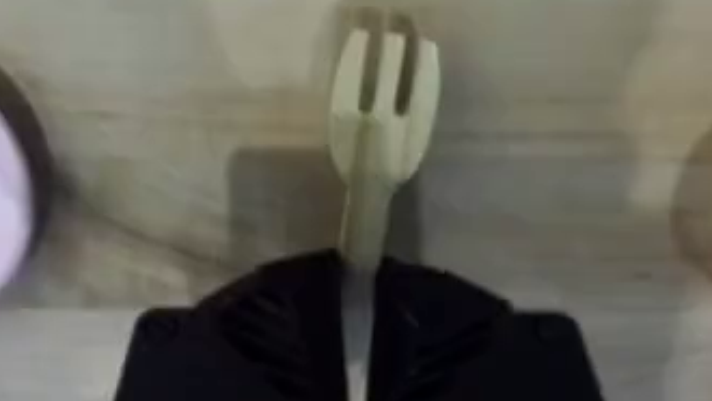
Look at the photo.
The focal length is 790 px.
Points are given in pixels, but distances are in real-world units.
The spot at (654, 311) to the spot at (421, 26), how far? 11.1cm
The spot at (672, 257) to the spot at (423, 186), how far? 7.6cm
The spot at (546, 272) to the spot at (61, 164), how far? 13.6cm
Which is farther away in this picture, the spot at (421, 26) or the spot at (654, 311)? The spot at (654, 311)
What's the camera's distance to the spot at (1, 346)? 22.6cm
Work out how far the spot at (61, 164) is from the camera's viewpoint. 20.5cm
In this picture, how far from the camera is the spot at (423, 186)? 21.3cm
